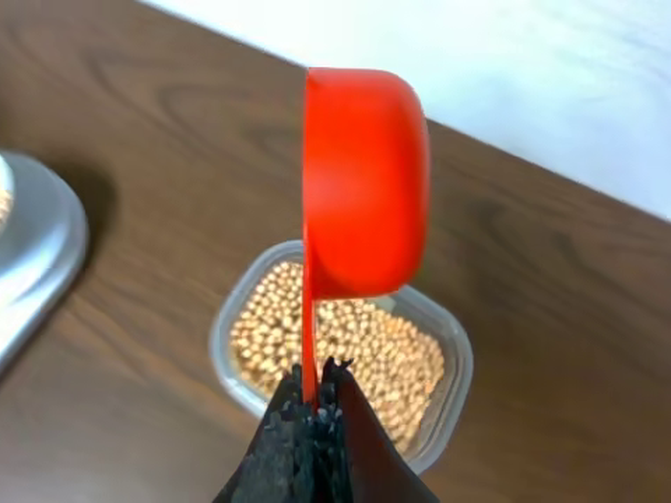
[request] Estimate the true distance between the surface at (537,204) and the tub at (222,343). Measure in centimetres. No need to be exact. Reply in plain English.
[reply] Just about 33 centimeters.
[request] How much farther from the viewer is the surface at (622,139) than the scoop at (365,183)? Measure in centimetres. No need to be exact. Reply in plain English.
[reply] The surface at (622,139) is 31 centimeters farther back.
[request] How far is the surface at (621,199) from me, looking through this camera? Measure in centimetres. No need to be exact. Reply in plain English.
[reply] 45 centimeters.
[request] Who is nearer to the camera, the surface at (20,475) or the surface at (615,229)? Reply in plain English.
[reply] Going with the surface at (20,475).
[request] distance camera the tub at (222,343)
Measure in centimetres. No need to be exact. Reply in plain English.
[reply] The tub at (222,343) sits about 28 centimeters away.
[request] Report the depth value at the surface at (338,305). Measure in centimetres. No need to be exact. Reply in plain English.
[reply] I'd estimate 32 centimeters.
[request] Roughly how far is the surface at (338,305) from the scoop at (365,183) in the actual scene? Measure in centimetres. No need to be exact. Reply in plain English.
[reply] Somewhere around 23 centimeters.
